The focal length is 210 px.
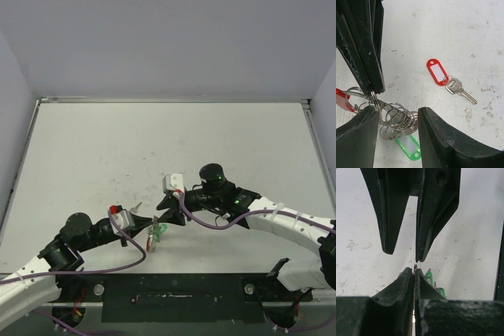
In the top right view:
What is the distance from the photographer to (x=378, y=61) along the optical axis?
155 millimetres

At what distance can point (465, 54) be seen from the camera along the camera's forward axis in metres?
0.353

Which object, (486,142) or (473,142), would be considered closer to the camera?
(473,142)

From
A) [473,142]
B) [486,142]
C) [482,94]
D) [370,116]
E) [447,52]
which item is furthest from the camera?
[447,52]

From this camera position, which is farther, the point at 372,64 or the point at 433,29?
the point at 433,29

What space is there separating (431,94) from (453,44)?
100 mm

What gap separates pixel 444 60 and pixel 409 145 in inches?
5.81

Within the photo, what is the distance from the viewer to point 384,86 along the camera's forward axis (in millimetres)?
148

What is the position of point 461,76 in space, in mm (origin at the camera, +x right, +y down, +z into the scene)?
(65, -12, 337)

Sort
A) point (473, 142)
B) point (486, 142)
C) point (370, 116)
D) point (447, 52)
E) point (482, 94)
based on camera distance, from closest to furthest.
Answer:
point (473, 142), point (370, 116), point (486, 142), point (482, 94), point (447, 52)

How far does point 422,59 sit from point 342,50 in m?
0.221

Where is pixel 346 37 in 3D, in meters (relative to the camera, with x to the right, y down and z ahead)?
(-0.046, -0.029, 0.126)

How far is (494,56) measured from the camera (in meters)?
0.357

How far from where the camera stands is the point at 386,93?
12.34 inches

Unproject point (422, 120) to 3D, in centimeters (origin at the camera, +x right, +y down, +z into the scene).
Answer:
(0.1, 2.2, 12.7)

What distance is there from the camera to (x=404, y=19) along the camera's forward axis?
369mm

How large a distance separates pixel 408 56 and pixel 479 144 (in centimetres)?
26.9

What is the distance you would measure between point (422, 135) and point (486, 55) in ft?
0.868

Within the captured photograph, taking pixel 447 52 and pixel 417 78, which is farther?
pixel 447 52

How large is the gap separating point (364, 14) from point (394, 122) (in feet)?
0.349

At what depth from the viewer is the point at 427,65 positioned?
337 mm

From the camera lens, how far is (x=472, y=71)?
1.122 ft

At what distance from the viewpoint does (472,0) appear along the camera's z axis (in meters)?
0.400
